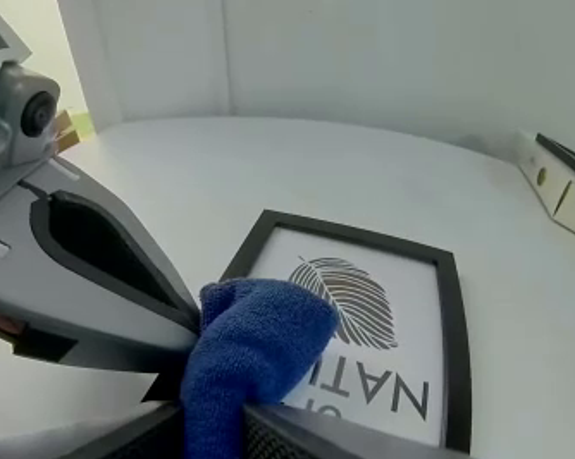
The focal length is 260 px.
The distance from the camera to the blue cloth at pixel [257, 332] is 103 millimetres.
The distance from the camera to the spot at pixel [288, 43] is 479 millimetres.
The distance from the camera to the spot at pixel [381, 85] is 512 millimetres.
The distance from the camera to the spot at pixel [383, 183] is 301 millimetres.
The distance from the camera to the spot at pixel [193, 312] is 108 millimetres.
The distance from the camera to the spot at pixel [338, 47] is 477 millimetres.
